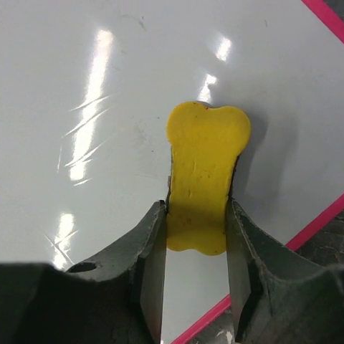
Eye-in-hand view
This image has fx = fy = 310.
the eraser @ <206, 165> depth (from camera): 13.7 cm
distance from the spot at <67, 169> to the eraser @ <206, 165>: 8.1 cm
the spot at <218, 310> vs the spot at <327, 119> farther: the spot at <218, 310>
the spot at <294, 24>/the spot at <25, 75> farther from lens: the spot at <25, 75>
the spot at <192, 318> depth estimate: 18.2 cm
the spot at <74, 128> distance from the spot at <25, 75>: 3.7 cm
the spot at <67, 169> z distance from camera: 17.4 cm
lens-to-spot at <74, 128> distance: 16.8 cm
